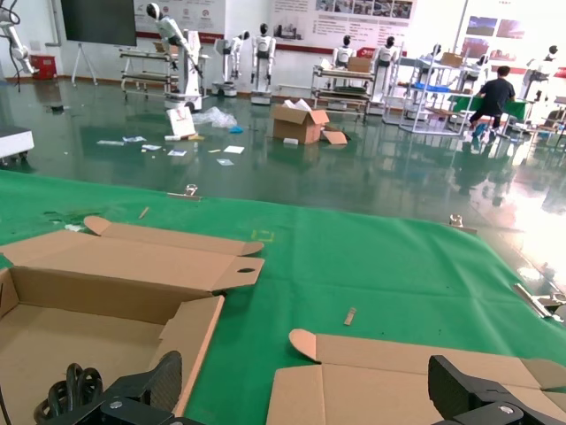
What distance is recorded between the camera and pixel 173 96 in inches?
207.06

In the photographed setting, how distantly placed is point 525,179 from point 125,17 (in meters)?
6.510

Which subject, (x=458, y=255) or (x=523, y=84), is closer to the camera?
(x=458, y=255)

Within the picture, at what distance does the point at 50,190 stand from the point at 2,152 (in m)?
2.500

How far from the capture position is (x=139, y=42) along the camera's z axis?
20.238 ft

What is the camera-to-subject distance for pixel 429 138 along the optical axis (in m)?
5.216

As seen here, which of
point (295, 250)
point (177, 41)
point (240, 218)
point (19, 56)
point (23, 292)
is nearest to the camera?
point (23, 292)

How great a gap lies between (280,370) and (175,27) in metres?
5.496

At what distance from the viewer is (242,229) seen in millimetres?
643

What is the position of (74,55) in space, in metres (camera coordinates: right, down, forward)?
(-3.631, -2.754, 5.918)

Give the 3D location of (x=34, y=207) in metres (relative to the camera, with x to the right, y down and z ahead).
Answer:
(-0.468, -0.013, 0.639)

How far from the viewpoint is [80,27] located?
5778 millimetres

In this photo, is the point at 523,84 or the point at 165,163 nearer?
the point at 165,163

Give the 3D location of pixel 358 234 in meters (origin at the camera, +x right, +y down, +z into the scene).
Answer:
(0.142, 0.037, 0.668)

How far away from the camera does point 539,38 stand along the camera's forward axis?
16.221 feet

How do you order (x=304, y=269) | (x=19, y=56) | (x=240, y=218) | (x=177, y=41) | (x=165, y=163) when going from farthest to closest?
(x=19, y=56)
(x=177, y=41)
(x=165, y=163)
(x=240, y=218)
(x=304, y=269)

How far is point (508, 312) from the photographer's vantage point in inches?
18.81

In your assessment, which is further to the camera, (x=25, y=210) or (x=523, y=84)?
(x=523, y=84)

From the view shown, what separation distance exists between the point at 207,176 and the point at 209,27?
14.484ft

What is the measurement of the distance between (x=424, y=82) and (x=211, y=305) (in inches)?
226.68

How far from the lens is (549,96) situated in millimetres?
4974

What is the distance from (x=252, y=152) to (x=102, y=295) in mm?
3464

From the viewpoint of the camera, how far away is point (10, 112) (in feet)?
13.790
